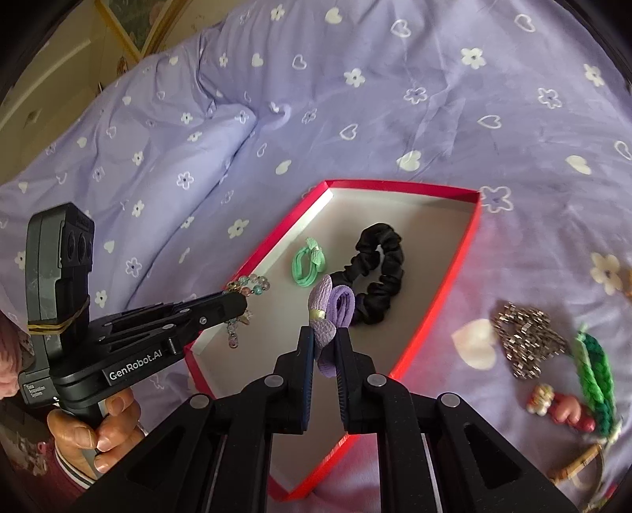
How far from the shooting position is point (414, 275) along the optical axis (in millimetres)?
197

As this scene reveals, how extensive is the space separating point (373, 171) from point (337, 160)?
0.259 feet

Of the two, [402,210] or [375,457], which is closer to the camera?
[375,457]

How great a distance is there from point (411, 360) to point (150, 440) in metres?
0.155

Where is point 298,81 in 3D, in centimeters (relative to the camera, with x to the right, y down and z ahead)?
(-5.3, -44.3, 43.9)

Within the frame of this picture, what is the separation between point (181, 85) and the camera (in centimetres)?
55.2

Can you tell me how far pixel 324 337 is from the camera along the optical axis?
0.122 m

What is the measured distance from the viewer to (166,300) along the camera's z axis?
0.375m

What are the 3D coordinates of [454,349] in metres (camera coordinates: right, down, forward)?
(0.092, 0.054, 0.142)

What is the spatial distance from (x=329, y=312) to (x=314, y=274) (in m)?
0.115

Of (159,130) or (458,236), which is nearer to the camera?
(458,236)

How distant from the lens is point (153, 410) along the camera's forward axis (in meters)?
0.244

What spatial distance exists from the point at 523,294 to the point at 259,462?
0.194 meters

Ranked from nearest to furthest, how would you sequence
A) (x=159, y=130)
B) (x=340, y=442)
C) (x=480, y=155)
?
(x=340, y=442), (x=480, y=155), (x=159, y=130)

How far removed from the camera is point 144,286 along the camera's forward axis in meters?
0.451

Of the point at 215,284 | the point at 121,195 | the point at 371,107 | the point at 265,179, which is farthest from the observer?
the point at 121,195

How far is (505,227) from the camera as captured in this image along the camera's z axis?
0.176 metres

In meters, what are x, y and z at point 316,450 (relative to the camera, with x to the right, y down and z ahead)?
(-0.003, 0.125, 0.136)

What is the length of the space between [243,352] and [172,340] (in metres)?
0.138

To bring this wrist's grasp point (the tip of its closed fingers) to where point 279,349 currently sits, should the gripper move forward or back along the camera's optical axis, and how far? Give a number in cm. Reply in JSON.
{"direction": "forward", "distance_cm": 8.8}

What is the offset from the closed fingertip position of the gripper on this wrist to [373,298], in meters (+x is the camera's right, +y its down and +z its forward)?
(0.039, -0.015, 0.053)

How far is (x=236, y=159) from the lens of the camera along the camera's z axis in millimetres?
602

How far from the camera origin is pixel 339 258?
254 millimetres

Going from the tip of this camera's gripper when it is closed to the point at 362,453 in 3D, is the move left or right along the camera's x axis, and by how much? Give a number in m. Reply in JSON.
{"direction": "right", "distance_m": 0.026}

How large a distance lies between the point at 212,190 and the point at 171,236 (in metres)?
0.164

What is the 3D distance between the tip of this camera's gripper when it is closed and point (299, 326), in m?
0.098

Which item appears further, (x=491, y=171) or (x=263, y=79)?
(x=263, y=79)
